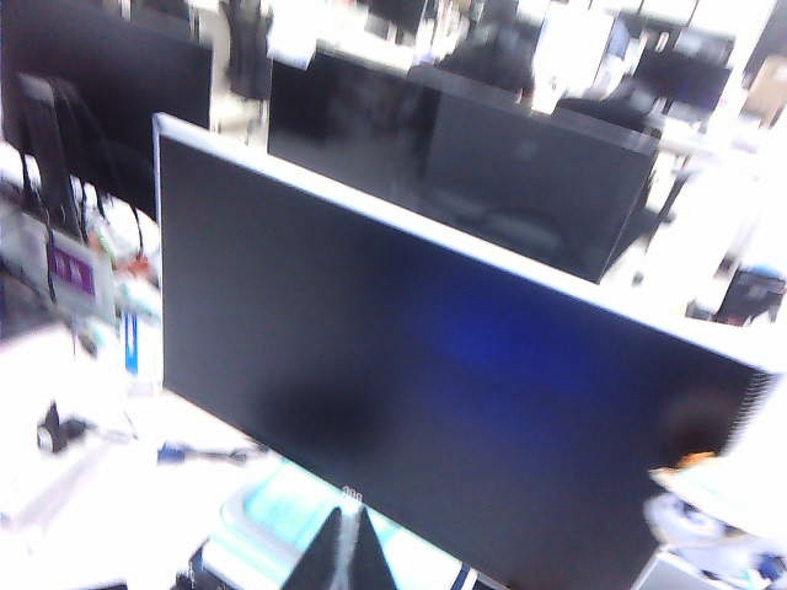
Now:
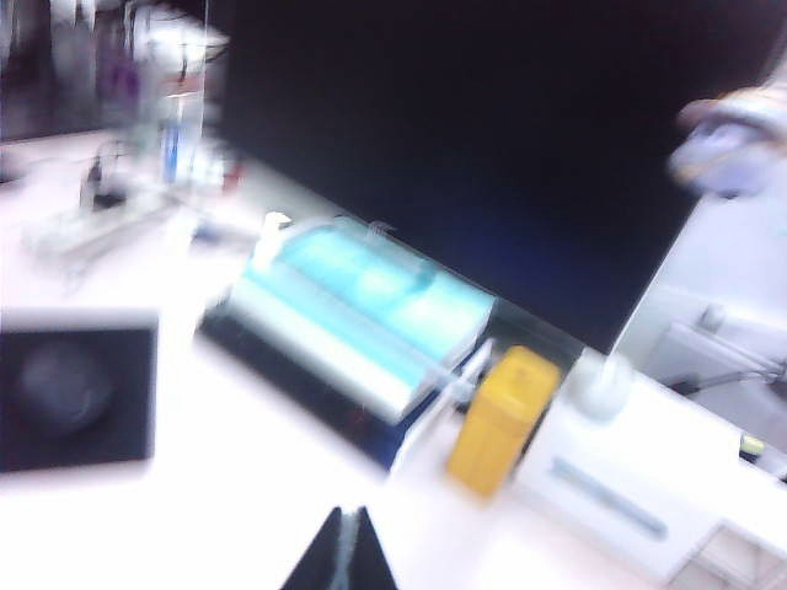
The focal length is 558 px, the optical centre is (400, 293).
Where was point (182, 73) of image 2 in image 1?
[140, 249]
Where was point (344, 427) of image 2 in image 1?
out of view
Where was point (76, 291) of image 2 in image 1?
[38, 559]
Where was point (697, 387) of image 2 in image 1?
out of view
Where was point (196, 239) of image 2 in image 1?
[161, 454]
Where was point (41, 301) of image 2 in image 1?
[3, 579]
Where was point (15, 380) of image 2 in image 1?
out of view
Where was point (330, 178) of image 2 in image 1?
[298, 440]
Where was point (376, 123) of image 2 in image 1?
[343, 403]
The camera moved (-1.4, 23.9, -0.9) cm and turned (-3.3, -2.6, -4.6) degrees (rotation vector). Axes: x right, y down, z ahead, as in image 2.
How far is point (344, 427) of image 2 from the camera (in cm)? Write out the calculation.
In image 1: out of view, so can't triangulate
Depth: about 59.5 cm
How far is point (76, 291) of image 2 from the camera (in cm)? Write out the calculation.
In image 1: (38, 559)
Lens distortion: small
Corrected for the turn = (38, 559) rotated by (3.3, 2.6, 4.6) degrees = (63, 487)
Shift in y = 487 - 291 = 196 px
Pixels from centre = 487 - 293 = 194 px
Depth = (focal length * move down - pixels from centre * move ahead) / shift = (558 * 23.9 - 194 * (-0.9)) / 196 = (13336.2 - (-174.6)) / 196 = 13510.8 / 196 = 68.9 cm
